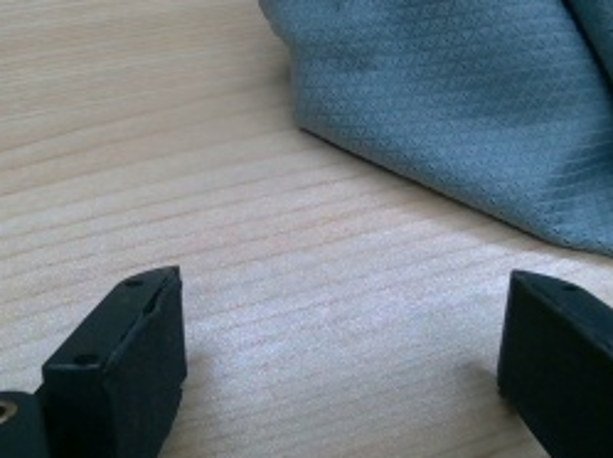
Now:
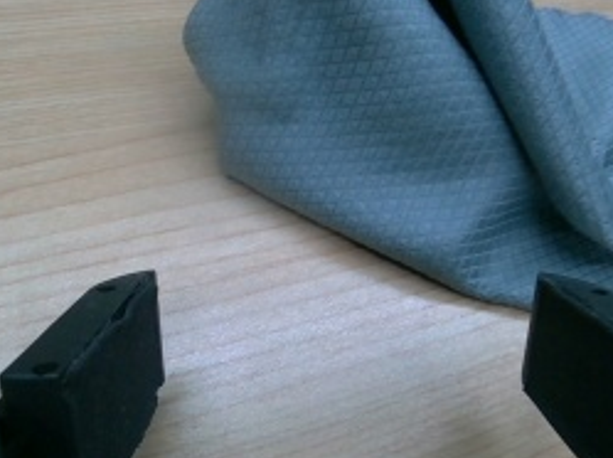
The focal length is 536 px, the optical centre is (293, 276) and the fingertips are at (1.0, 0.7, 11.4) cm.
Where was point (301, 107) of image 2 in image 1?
[380, 52]
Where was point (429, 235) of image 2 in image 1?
[511, 180]
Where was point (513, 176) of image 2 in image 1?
[601, 117]
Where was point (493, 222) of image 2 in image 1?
[578, 167]
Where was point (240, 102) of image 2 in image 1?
[317, 50]
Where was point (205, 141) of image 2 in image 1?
[279, 96]
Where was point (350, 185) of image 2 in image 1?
[430, 132]
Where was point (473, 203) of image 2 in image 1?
[558, 146]
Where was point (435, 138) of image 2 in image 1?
[519, 79]
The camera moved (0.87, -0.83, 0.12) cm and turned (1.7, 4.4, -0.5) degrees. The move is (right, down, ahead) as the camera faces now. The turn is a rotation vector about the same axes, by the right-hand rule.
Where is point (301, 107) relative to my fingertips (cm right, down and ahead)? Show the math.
In image 1: (380, 52)
Lens distortion: small
Corrected for the turn = (380, 52) rotated by (-1.7, -4.4, 0.5) degrees = (339, 73)
Disparity in x = 339 - 301 = 38 px
Pixels from centre = 339 - 293 = 46 px
Depth = (focal length * move right - pixels from centre * move ahead) / disparity = (536 * 0.87 - 46 * 0.12) / 38 = (466.32 - 5.52) / 38 = 460.8 / 38 = 12.1 cm
Right of the camera = (x - centre x) * depth / focal length = (301 - 293) * 12.1 / 536 = 0.2 cm
Down from the camera = (y - centre y) * depth / focal length = (107 - 276) * 12.1 / 536 = -3.8 cm
From the fingertips = (right, down, depth) - fingertips = (0.2, -3.8, 12.1) - (1.0, 0.7, 11.4) = (-0.8, -4.5, 0.7) cm
Is that point where the fingertips would close? no
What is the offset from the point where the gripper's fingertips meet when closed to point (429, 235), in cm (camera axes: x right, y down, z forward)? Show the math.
In image 1: (511, 180)
Lens distortion: small
Corrected for the turn = (511, 180) rotated by (-1.7, -4.4, 0.5) degrees = (464, 200)
Disparity in x = 464 - 429 = 35 px
Pixels from centre = 464 - 293 = 171 px
Depth = (focal length * move right - pixels from centre * move ahead) / disparity = (536 * 0.87 - 171 * 0.12) / 35 = (466.32 - 20.52) / 35 = 445.8 / 35 = 12.7 cm
Right of the camera = (x - centre x) * depth / focal length = (429 - 293) * 12.7 / 536 = 3.2 cm
Down from the camera = (y - centre y) * depth / focal length = (235 - 276) * 12.7 / 536 = -1.0 cm
From the fingertips = (right, down, depth) - fingertips = (3.2, -1.0, 12.7) - (1.0, 0.7, 11.4) = (2.2, -1.7, 1.3) cm
Is that point where the fingertips would close? no
